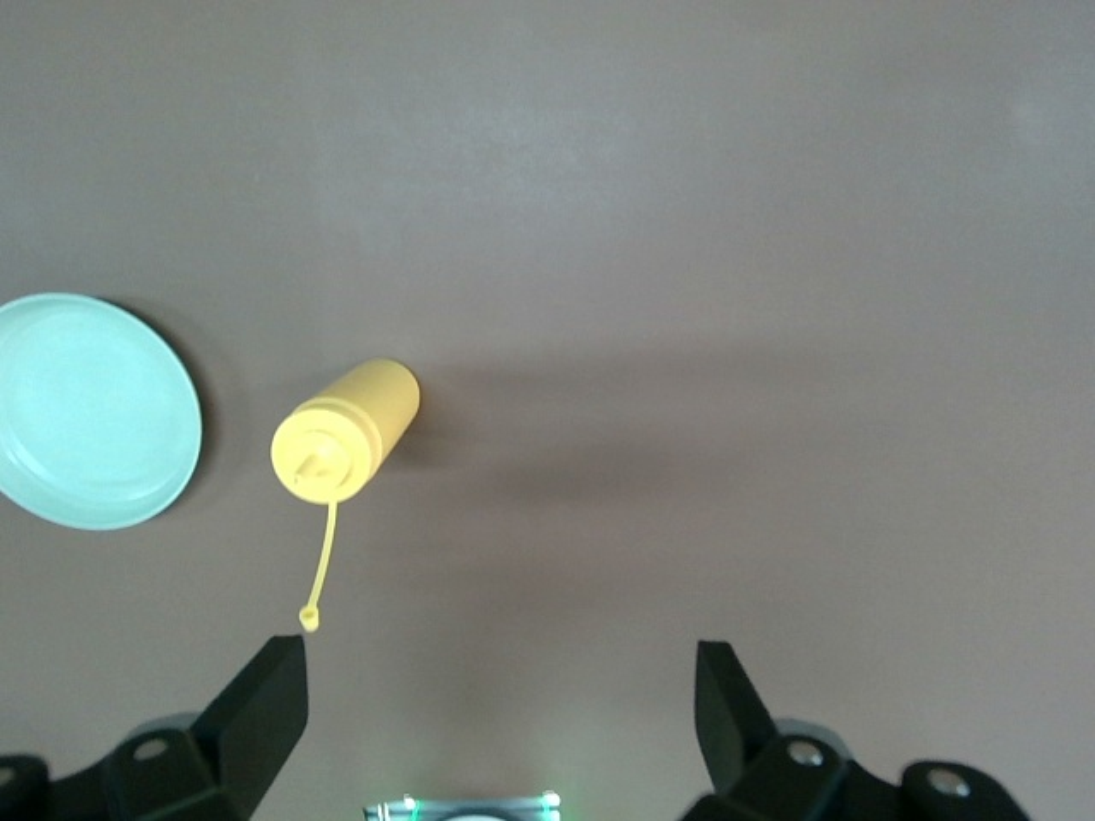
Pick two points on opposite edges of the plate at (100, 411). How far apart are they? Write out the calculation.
Real size ≈ 19.8 cm
Edges: (100, 300), (100, 529)
Size in the image = 529 - 300 = 229 px
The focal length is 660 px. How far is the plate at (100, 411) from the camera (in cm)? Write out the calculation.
Distance = focal length × real size / size in the image = 660 × 19.8 / 229 = 57.1 cm
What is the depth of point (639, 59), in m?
0.50
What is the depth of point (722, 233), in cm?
53.0
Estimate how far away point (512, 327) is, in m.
0.55
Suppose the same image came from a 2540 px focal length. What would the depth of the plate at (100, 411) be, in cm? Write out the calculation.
Distance = focal length × real size / size in the image = 2540 × 19.8 / 229 = 219.6 cm
